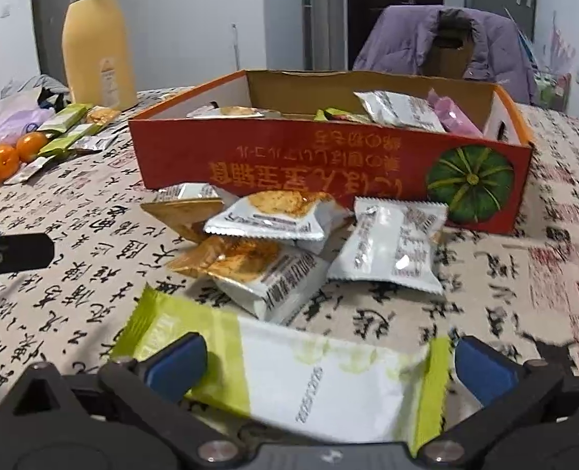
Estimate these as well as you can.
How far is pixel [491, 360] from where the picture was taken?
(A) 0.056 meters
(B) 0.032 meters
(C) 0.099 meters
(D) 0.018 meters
(C) 0.099 meters
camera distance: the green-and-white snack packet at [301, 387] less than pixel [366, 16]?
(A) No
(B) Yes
(B) Yes
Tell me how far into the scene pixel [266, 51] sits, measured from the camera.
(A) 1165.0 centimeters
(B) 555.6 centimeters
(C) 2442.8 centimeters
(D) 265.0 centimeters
(D) 265.0 centimeters
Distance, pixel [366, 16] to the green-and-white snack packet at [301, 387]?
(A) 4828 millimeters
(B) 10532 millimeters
(A) 4828 millimeters
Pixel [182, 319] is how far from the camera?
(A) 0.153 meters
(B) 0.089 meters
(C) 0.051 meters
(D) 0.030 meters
(A) 0.153 meters
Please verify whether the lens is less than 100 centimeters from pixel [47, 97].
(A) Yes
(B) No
(B) No
